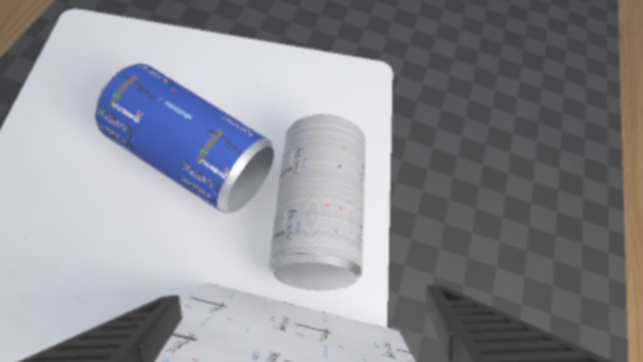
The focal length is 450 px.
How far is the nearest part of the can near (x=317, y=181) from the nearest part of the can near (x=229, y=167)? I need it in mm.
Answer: 7mm
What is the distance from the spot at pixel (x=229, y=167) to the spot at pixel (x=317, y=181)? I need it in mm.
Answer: 61mm
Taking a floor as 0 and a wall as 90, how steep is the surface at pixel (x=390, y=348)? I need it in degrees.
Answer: 60°
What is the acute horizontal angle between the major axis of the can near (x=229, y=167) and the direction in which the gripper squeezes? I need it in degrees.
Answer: 34°
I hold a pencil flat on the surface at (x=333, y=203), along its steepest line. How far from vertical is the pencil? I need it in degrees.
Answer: 79°
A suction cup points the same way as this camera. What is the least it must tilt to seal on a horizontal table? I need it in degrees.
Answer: 32°
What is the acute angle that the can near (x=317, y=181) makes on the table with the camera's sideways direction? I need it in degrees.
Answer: 86°
